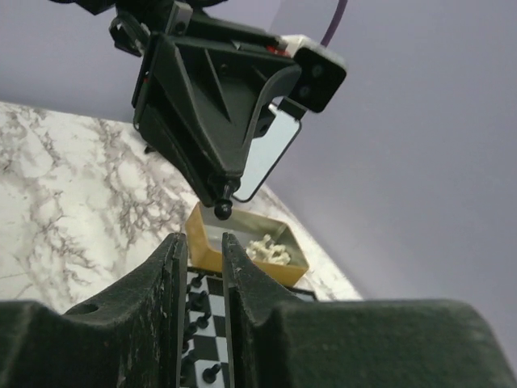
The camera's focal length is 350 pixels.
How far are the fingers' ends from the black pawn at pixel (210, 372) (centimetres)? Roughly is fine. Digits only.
29
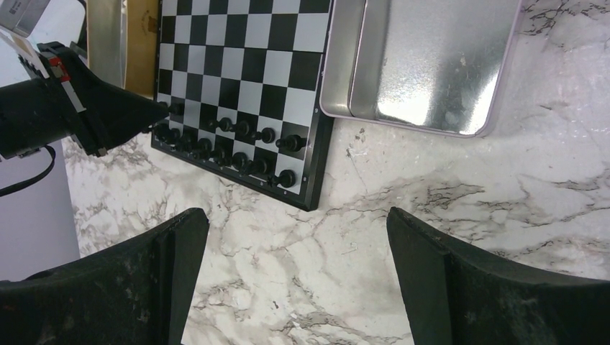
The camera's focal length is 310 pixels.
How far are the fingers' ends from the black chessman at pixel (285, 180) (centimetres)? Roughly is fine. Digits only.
15
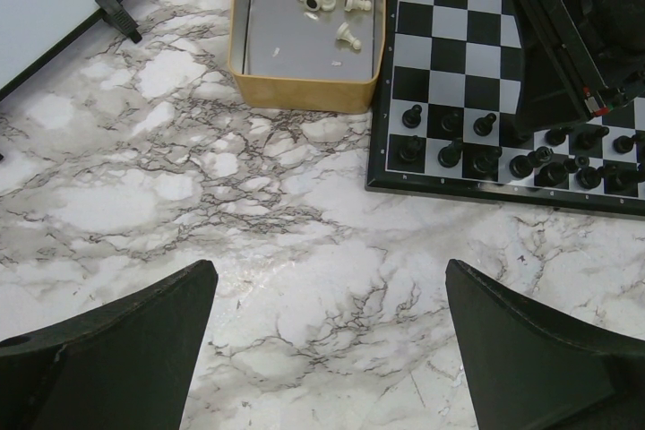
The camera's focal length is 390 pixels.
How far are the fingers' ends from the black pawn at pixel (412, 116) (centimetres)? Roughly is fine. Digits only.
21
